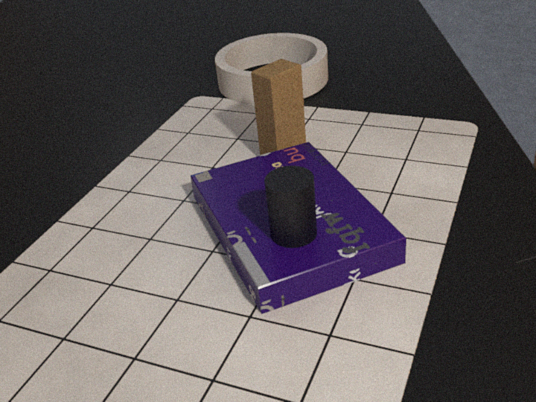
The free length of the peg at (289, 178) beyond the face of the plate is 3 cm.
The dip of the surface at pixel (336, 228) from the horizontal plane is 0°.
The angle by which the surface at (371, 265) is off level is 90°.
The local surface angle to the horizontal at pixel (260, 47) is 90°.
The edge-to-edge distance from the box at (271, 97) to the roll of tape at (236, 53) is 7 cm.
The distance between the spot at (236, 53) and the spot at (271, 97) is 17 cm.
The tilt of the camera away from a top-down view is 56°.
